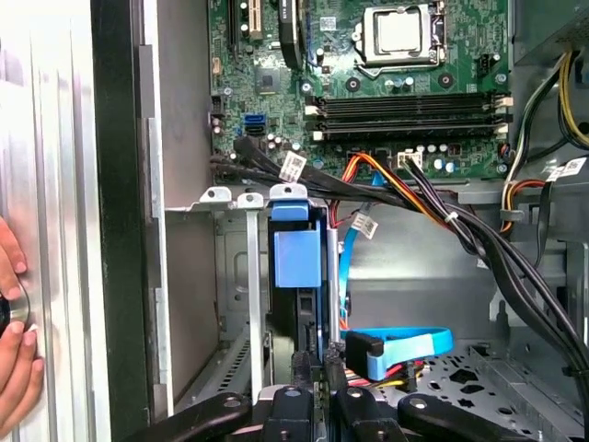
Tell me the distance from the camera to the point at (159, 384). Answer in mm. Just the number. 166
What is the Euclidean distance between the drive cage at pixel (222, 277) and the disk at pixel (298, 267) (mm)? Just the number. 176
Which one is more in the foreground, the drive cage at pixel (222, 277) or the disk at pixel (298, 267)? disk
